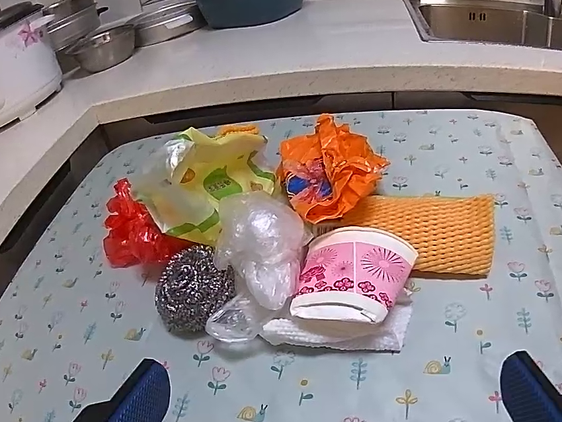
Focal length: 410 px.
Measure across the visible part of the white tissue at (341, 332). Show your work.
Real size ≈ 10.6 cm
Edge pixels: (273, 345), (409, 321)
Size in the image = √((409 − 273)² + (345 − 321)²) = 138 px
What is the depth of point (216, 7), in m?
0.769
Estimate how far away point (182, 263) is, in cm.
32.4
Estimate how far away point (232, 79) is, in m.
0.562
